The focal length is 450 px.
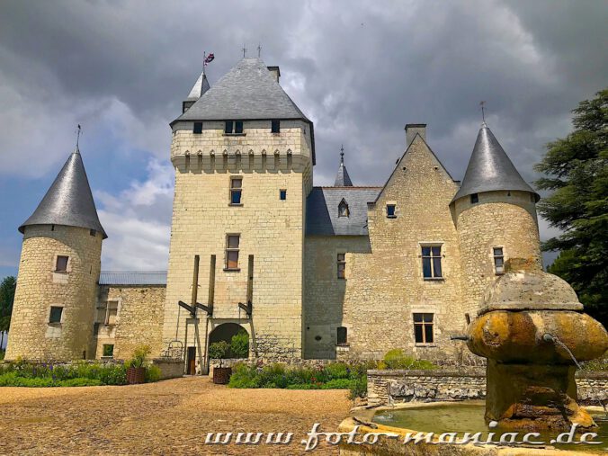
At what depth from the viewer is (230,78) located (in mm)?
22516

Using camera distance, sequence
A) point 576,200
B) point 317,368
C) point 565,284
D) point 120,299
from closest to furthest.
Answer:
point 565,284 → point 317,368 → point 576,200 → point 120,299

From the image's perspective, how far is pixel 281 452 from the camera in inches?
206

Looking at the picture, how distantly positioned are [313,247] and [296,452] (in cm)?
1528

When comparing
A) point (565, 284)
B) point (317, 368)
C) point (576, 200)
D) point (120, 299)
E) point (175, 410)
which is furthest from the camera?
point (120, 299)

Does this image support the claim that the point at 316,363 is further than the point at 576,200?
No

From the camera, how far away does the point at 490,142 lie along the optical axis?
19.7 m

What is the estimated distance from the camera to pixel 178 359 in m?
16.6

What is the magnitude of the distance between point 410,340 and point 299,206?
726 centimetres

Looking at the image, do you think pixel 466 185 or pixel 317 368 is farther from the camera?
pixel 466 185

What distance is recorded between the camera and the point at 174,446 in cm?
553

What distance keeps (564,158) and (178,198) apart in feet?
54.2

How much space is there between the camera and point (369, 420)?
4379 millimetres

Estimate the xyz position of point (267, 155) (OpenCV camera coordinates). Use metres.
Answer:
(-1.58, -3.16, 19.58)

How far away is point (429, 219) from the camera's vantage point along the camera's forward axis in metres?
20.0

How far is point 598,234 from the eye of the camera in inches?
665

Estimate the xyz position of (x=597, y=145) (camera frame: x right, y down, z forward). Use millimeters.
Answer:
(11980, -3376, 18422)

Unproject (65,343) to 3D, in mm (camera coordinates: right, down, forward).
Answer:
(-10014, 4828, 18938)

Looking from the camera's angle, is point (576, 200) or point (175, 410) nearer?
point (175, 410)

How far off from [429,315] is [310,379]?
804 centimetres

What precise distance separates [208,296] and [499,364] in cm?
1496

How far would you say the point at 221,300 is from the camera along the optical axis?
18203mm

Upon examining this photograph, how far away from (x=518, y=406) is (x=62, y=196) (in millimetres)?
21310
